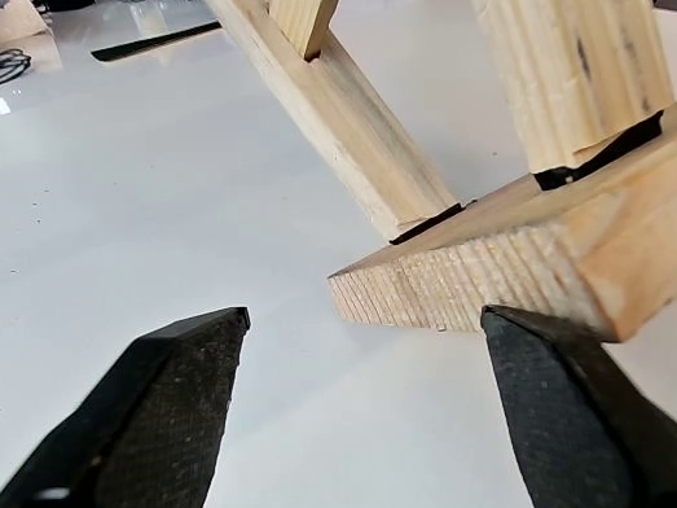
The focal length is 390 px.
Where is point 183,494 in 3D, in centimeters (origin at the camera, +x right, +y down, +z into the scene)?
(-2.7, 4.2, 6.6)

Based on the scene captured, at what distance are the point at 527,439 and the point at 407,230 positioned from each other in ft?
0.392

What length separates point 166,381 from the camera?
6.4 cm

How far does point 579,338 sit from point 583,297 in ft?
0.048

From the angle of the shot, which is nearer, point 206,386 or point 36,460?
point 36,460

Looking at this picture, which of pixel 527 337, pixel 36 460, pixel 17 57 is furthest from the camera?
pixel 17 57

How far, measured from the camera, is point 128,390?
2.36 inches

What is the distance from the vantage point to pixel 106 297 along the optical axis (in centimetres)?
23.0

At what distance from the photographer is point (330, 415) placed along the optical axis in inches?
6.40

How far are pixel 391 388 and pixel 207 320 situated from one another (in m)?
0.109

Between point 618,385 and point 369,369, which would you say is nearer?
point 618,385

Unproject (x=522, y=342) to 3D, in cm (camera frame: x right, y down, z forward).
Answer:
(3.5, 1.7, 7.2)

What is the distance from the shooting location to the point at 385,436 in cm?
15.4

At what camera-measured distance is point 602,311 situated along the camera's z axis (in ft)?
0.250

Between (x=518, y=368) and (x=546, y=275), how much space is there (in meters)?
0.022

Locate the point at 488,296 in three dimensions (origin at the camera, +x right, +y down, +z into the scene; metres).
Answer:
(0.040, 0.011, 0.101)

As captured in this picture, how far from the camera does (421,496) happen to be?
0.447 ft

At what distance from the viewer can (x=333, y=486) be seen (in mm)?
141

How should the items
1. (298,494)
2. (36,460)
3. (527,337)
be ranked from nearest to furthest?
(36,460), (527,337), (298,494)

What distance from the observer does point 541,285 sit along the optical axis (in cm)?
8.4

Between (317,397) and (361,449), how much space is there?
0.099 ft

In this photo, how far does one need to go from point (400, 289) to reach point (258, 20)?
0.135 m

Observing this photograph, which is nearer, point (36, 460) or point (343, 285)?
point (36, 460)
